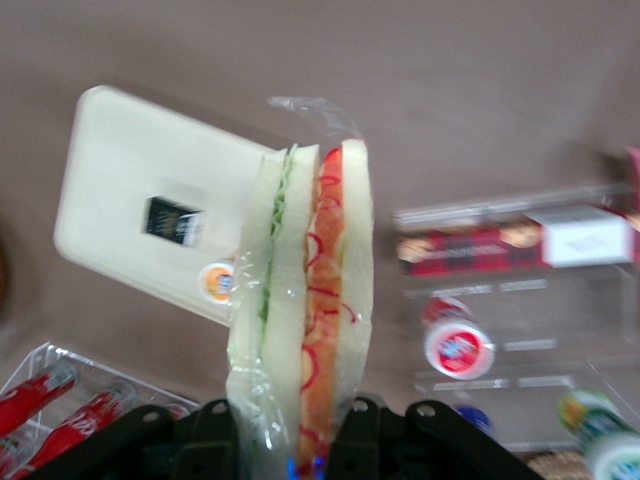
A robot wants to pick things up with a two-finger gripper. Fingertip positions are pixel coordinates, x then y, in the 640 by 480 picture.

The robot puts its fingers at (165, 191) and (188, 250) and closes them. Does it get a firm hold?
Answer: Yes

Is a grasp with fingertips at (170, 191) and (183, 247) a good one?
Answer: Yes

